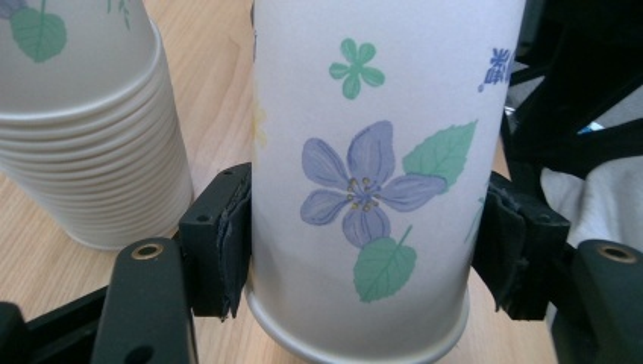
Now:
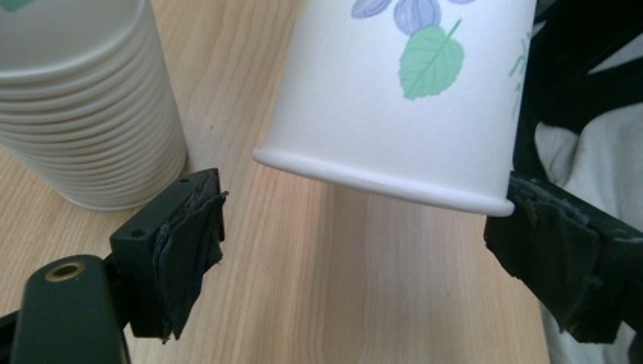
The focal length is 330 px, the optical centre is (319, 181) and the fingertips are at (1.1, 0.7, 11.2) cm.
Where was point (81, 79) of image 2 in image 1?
[95, 121]
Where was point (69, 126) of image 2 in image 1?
[79, 165]
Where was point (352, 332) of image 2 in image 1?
out of view
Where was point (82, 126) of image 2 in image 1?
[93, 165]
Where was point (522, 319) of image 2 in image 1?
out of view
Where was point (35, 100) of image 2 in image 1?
[49, 140]
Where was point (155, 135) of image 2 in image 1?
[162, 175]
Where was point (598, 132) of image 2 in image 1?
[604, 180]
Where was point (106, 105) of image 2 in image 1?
[117, 145]
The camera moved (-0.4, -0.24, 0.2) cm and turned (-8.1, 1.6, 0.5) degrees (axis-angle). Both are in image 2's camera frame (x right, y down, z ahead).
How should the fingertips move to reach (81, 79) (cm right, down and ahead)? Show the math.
In image 1: (95, 121)
Lens distortion: small
Corrected for the turn = (95, 121) rotated by (8.1, -1.6, -0.5) degrees = (72, 72)
Parallax in x = 72 − 81 = -9 px, too small to triangulate
Depth ≈ 9.9 cm
Right of the camera = (x − centre x) × depth / focal length = (81 − 319) × 9.9 / 330 = -7.1 cm
Down from the camera = (y − centre y) × depth / focal length = (79 − 181) × 9.9 / 330 = -3.1 cm
From the fingertips = (right, down, depth) − fingertips = (-7.1, -3.1, 9.9) − (1.1, 0.7, 11.2) = (-8.2, -3.8, -1.3) cm
If I closed now, would that point be between the fingertips? no
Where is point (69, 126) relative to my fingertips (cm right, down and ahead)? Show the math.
In image 1: (79, 165)
Lens distortion: small
Corrected for the turn = (79, 165) rotated by (8.1, -1.6, -0.5) degrees = (60, 119)
Parallax in x = 60 − 69 = -9 px, too small to triangulate
Depth ≈ 11.0 cm
Right of the camera ≈ -8.5 cm
Down from the camera ≈ -1.9 cm
From the fingertips = (right, down, depth) − fingertips = (-8.5, -1.9, 11.0) − (1.1, 0.7, 11.2) = (-9.6, -2.6, -0.2) cm
If I closed now, would that point be between the fingertips? no
